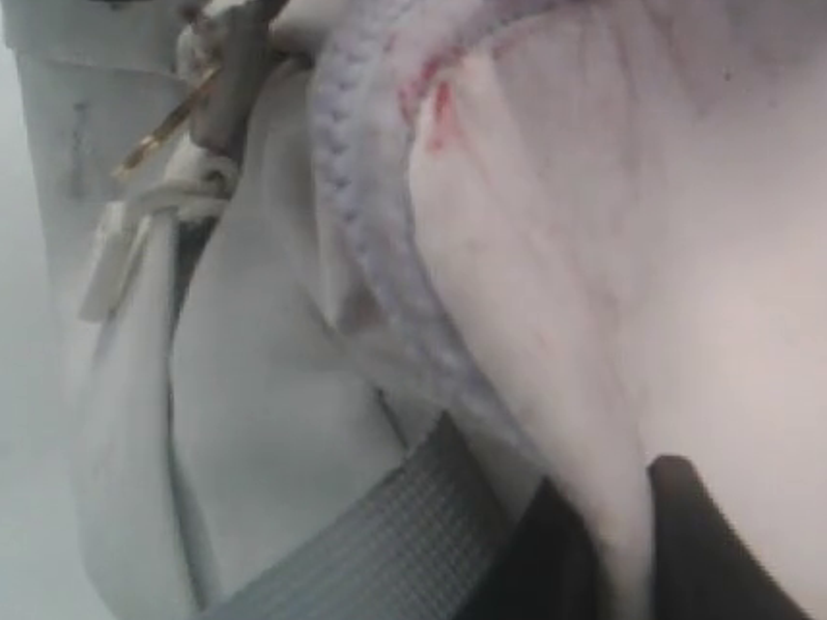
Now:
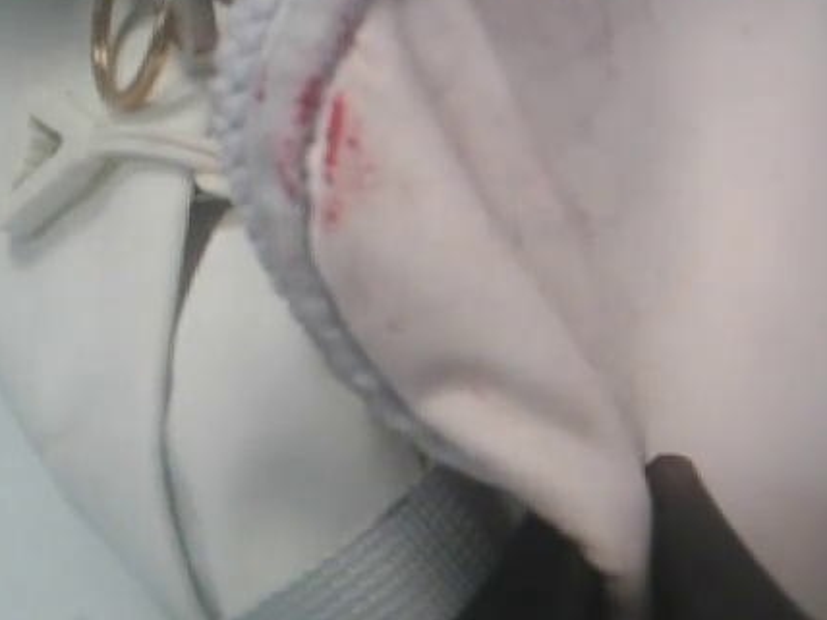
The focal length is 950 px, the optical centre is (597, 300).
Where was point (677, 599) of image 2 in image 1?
on the gripper
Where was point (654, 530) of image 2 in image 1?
on the gripper
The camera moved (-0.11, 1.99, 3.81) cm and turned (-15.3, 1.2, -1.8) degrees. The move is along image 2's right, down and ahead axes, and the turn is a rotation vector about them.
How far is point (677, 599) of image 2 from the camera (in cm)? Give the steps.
Match in image 1: it moves with the camera, so can't triangulate
Depth ≈ 8.7 cm
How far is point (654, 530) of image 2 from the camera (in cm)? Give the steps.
Match in image 1: it moves with the camera, so can't triangulate
Depth ≈ 9.9 cm
